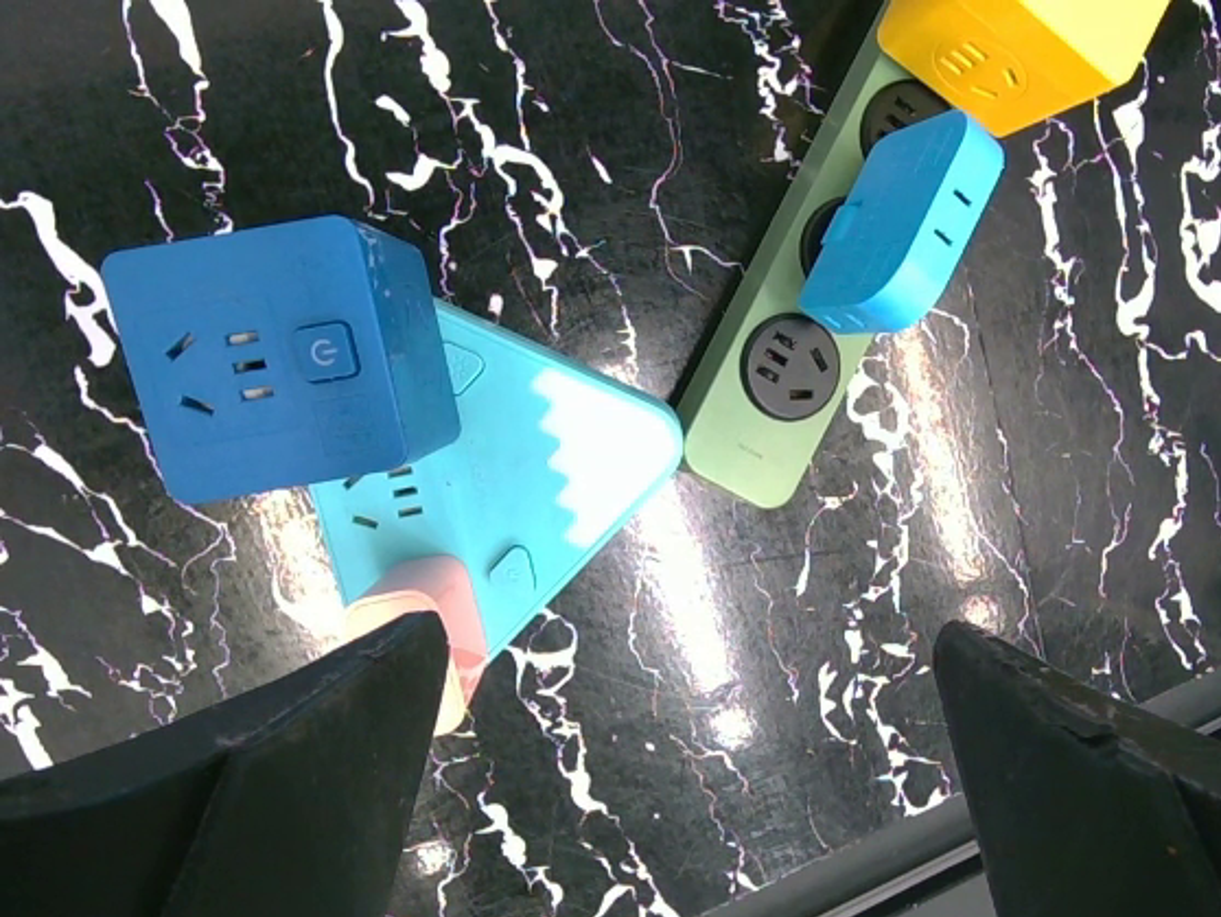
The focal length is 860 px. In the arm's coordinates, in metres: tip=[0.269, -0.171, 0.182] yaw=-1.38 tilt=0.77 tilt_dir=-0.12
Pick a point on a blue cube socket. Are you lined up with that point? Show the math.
Blue cube socket: at (278, 344)
Going straight down, the gripper lands at: (580, 539)
Gap right in the picture ≈ -0.076 m
Gap up in the picture ≈ 0.054 m
Picture right, in the arm's axes = (cos(yaw), sin(yaw)) = (cos(-1.38), sin(-1.38)) = (0.190, -0.982)
Picture up, in the arm's axes = (-sin(yaw), cos(yaw)) = (0.982, 0.190)
Move = gap right × picture right + gap up × picture up = -0.076 × (0.190, -0.982) + 0.054 × (0.982, 0.190) = (0.039, 0.085) m
New position = tip + move = (0.269, -0.171) + (0.039, 0.085) = (0.308, -0.086) m
Length of the move = √(0.039² + 0.085²) = 0.094 m
Lined up (within 0.02 m)? 0.094 ≥ 0.02, so no
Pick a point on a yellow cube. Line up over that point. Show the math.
Yellow cube: at (1014, 64)
Going straight down, the gripper lands at: (580, 539)
Gap right in the picture ≈ 0.128 m
Gap up in the picture ≈ 0.145 m
Picture right, in the arm's axes = (cos(yaw), sin(yaw)) = (cos(-1.38), sin(-1.38)) = (0.190, -0.982)
Picture up, in the arm's axes = (-sin(yaw), cos(yaw)) = (0.982, 0.190)
Move = gap right × picture right + gap up × picture up = 0.128 × (0.190, -0.982) + 0.145 × (0.982, 0.190) = (0.167, -0.098) m
New position = tip + move = (0.269, -0.171) + (0.167, -0.098) = (0.436, -0.269) m
Length of the move = √(0.167² + (-0.098)²) = 0.194 m
Lined up before moving (within 0.02 m)? 0.194 ≥ 0.02, so no
